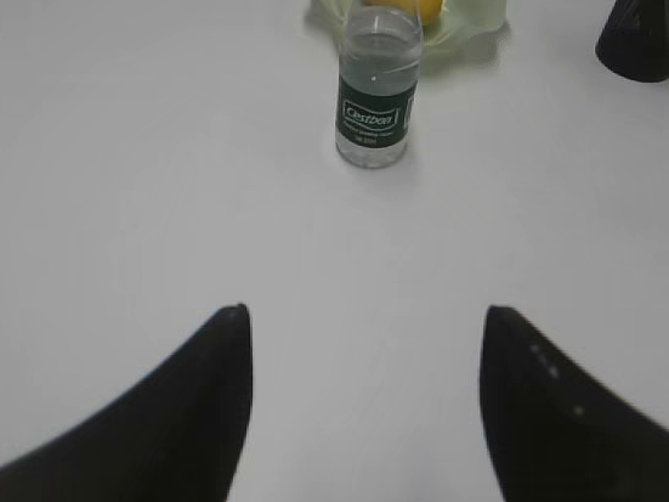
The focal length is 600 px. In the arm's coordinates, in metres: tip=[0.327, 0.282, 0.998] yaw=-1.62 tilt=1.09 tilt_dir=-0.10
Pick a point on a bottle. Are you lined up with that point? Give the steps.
Bottle: pixel (380, 51)
Going straight down, the gripper lands: below the image
Error right in the image: about 0.027 m
Error up in the image: about 0.282 m
Image right, in the arm's axes = (cos(yaw), sin(yaw)) = (cos(-1.62), sin(-1.62)) = (-0.049, -0.999)
Image up, in the arm's axes = (-sin(yaw), cos(yaw)) = (0.999, -0.049)
Move = error right * image right + error up * image up = 0.027 * (-0.049, -0.999) + 0.282 * (0.999, -0.049) = (0.280, -0.041) m
New position = tip + move = (0.327, 0.282) + (0.280, -0.041) = (0.607, 0.241) m
Distance to move = sqrt(0.280^2 + (-0.041)^2) = 0.283 m
Lined up (within 0.02 m)? 0.283 >= 0.02, so no
